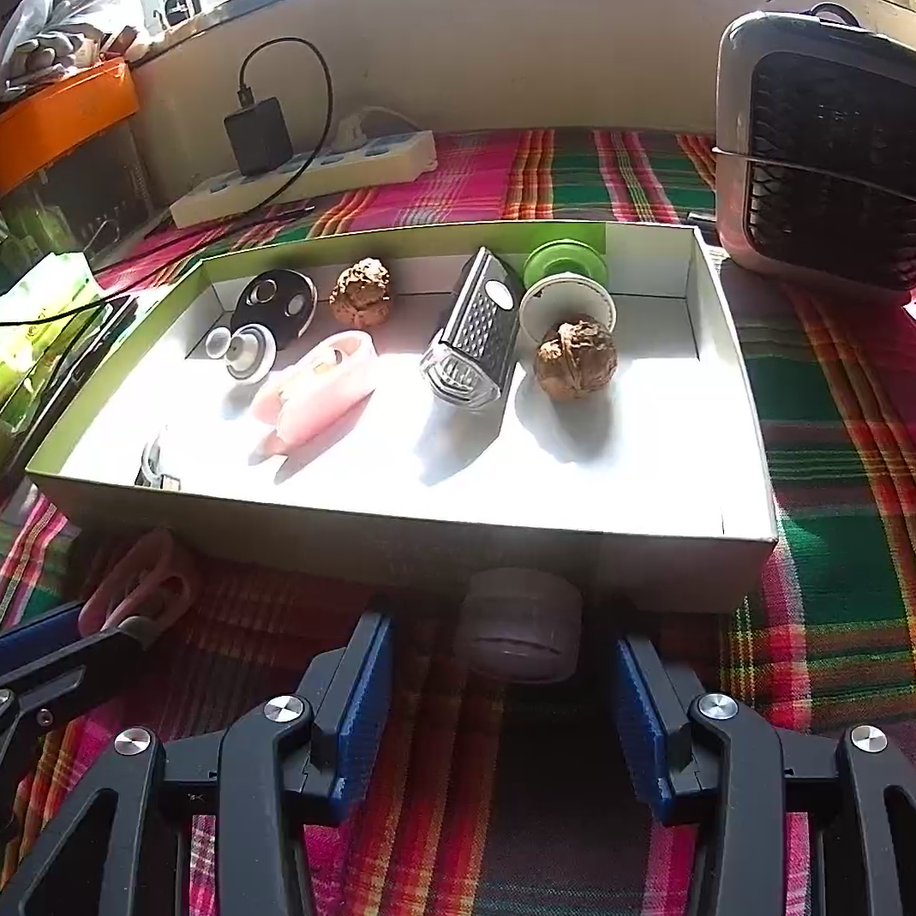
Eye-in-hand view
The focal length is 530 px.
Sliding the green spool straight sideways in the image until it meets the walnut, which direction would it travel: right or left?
left

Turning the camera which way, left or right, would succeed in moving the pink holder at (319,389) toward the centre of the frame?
left

